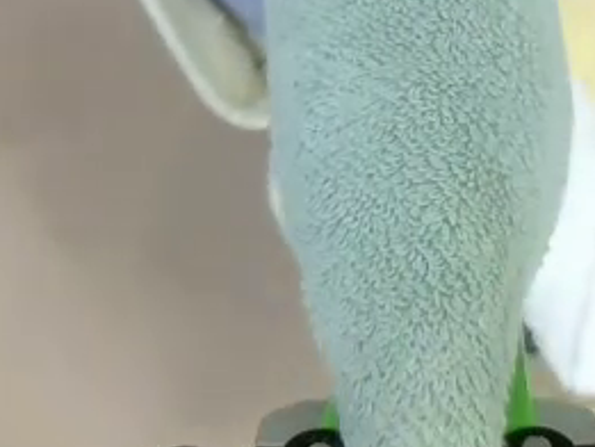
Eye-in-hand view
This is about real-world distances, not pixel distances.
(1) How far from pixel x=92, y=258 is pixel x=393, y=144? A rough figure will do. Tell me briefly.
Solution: Around 441 mm.
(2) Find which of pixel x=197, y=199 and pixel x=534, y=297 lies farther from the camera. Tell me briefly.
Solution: Looks like pixel x=197, y=199.
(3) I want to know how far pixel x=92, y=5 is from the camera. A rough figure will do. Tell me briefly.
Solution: Approximately 476 mm.
